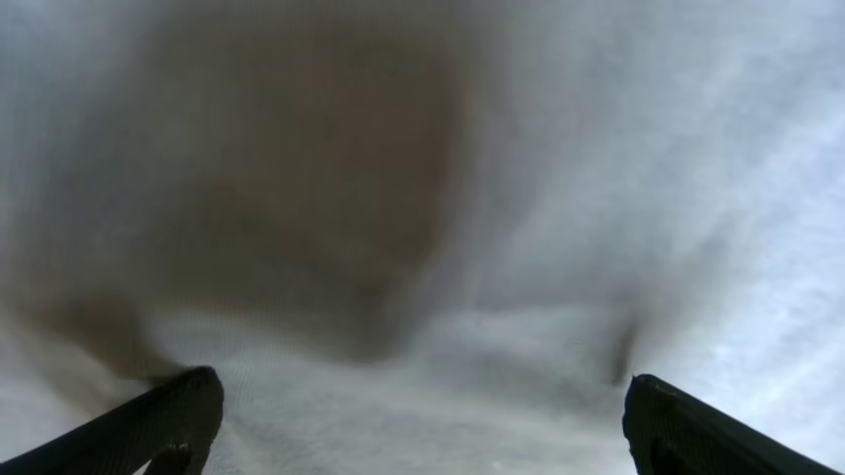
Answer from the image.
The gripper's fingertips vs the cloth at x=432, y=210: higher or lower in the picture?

lower

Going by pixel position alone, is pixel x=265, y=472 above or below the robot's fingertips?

below

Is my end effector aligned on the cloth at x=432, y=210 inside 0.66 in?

no

